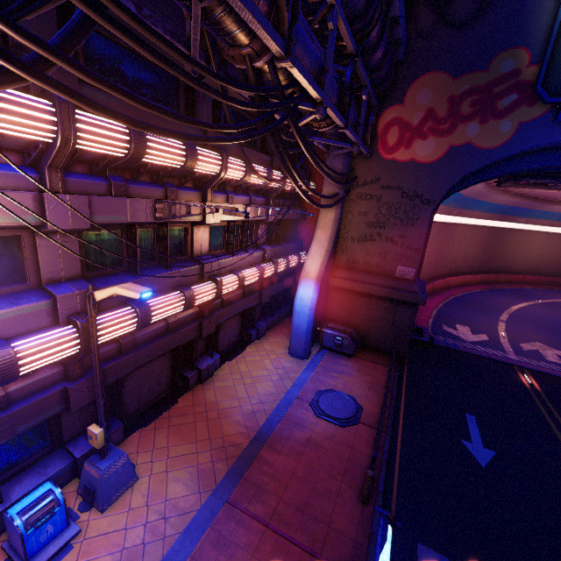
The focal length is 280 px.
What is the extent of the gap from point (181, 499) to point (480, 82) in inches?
768

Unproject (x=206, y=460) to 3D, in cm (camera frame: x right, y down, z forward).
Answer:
(-232, 565, 880)

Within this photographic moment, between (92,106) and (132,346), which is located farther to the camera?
(132,346)

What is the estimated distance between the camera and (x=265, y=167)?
504 inches

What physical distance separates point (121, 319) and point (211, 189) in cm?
562

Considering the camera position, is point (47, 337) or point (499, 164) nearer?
point (47, 337)

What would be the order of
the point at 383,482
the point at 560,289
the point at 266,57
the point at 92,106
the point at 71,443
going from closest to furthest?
the point at 92,106
the point at 266,57
the point at 71,443
the point at 383,482
the point at 560,289

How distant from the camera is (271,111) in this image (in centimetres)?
676

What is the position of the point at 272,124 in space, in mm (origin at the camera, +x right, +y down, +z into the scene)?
(-197, -3690, 6652)

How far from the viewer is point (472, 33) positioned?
488 inches

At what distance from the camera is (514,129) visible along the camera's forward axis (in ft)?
40.7

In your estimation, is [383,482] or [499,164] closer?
[383,482]

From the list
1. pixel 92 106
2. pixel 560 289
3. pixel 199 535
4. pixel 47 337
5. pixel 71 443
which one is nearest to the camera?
pixel 92 106

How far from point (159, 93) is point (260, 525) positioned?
41.0ft

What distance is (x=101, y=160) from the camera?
682 centimetres

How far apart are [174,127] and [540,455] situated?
1730cm

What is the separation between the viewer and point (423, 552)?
7.15 m

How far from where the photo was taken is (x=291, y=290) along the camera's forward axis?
21156mm

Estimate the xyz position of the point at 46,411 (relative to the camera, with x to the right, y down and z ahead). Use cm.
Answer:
(-569, 319, 683)

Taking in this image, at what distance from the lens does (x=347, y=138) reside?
12.5 m

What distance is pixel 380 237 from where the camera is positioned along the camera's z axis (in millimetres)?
15750

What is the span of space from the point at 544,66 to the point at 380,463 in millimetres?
16280

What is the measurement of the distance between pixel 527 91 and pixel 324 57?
9400mm
